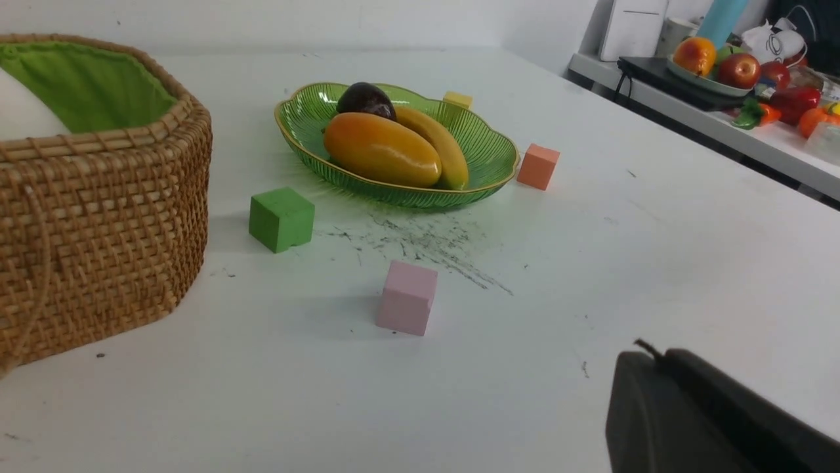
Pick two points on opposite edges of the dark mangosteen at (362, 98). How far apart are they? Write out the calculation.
Real span ≈ 5.4 cm
Endpoints: (341, 96), (392, 103)
Span in pixels = √((392 − 341)² + (103 − 96)²) = 51 px
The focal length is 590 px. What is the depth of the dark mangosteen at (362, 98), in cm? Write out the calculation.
Distance from the camera = focal length × real span / span in pixels = 590 × 5.4 / 51 = 62.5 cm
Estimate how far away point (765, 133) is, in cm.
113.7
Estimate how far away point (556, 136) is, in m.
0.851
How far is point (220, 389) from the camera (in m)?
0.339
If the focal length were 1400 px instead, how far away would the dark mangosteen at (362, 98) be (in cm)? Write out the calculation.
Distance from the camera = focal length × real span / span in pixels = 1400 × 5.4 / 51 = 148.2 cm
